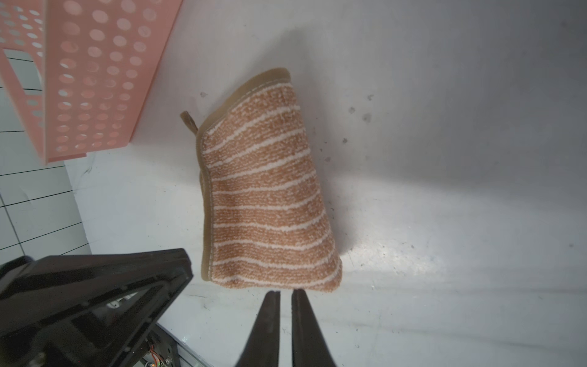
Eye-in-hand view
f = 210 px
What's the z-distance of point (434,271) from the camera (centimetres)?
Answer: 13.2 centimetres, roughly.
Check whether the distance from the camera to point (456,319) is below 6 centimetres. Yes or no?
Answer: No.
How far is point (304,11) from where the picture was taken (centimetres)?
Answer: Point (304,11) sits about 13.1 centimetres away.
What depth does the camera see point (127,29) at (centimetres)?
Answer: 16.4 centimetres or so.
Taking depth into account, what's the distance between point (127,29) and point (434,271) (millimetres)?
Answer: It comes to 282 millimetres.
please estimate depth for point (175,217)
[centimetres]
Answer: It's 26.1 centimetres away.
